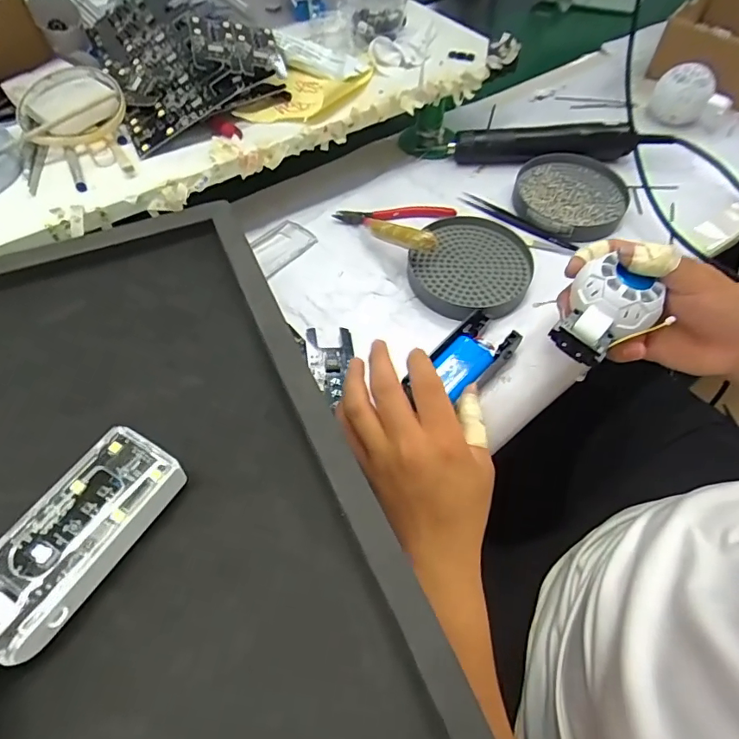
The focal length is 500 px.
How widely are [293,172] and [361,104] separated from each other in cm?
12.2

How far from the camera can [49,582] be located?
22.9 centimetres

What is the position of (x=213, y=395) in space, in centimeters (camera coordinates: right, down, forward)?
(-9.8, 1.7, 31.3)

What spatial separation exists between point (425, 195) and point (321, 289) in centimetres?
17.6

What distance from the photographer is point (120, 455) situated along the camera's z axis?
264 millimetres

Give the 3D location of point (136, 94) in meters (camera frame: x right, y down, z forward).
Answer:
(-0.204, -0.241, 0.437)

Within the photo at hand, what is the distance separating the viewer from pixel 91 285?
355 mm

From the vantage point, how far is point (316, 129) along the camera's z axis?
448 mm

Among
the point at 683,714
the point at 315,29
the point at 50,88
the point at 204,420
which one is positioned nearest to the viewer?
the point at 683,714

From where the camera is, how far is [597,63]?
2.375 feet

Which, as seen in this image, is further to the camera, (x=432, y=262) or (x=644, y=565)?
(x=432, y=262)

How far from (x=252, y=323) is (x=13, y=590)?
188 millimetres

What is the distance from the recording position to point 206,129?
428 mm

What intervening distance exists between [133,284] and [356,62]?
32.5 centimetres

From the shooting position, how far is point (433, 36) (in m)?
0.54

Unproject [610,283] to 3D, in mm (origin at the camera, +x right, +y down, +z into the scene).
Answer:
(170, -61, 351)

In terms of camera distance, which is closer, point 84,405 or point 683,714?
point 683,714

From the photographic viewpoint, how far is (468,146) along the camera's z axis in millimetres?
557

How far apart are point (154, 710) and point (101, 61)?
550 millimetres

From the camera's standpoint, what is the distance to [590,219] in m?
0.51

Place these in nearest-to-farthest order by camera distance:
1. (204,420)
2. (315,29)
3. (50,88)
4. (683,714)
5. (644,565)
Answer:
(683,714) → (204,420) → (644,565) → (50,88) → (315,29)

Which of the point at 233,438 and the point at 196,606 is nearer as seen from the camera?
the point at 196,606

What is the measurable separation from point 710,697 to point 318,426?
23.0 centimetres
